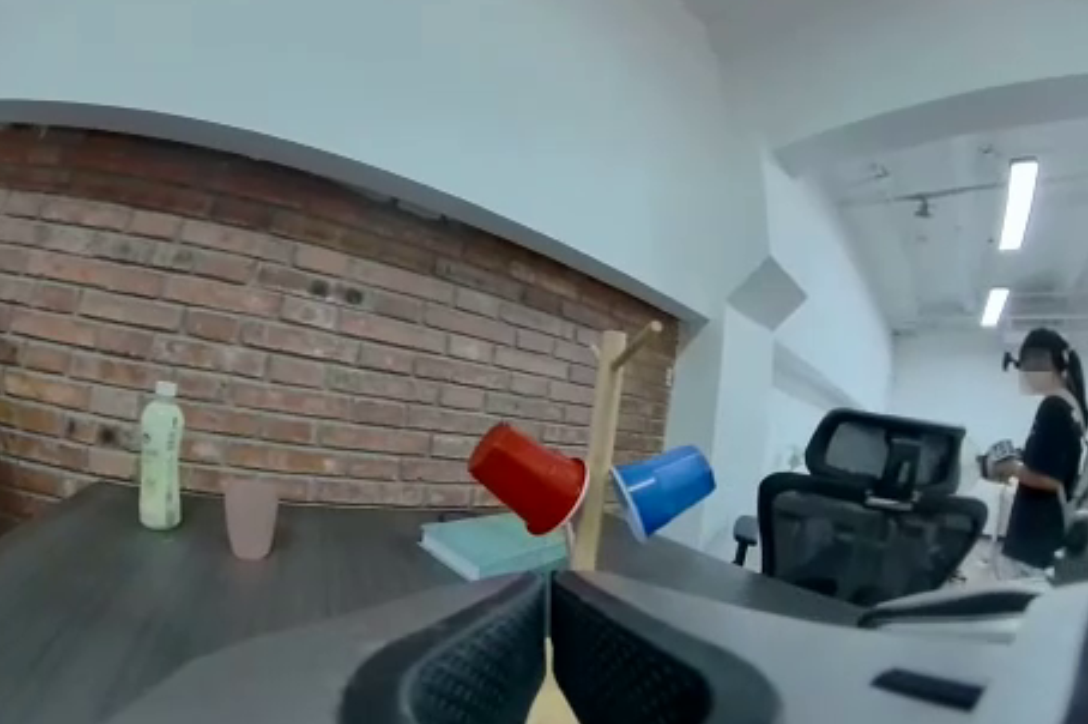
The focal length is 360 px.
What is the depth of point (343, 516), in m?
0.642
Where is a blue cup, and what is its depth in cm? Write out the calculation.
Pixel: (657, 487)
Endpoints: (655, 456), (678, 516)
Apparent size = √((678 − 655)² + (516 − 456)²) = 64 px
Physical size ≈ 5.3 cm
Distance from the camera = focal length × physical size ÷ apparent size = 360 × 5.3 ÷ 64 = 29.8 cm
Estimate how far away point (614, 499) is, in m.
1.129
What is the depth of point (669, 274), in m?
1.057
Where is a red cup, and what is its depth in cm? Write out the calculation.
Pixel: (533, 480)
Endpoints: (472, 454), (577, 506)
Apparent size = √((577 − 472)² + (506 − 454)²) = 117 px
Physical size ≈ 8.9 cm
Distance from the camera = focal length × physical size ÷ apparent size = 360 × 8.9 ÷ 117 = 27.4 cm
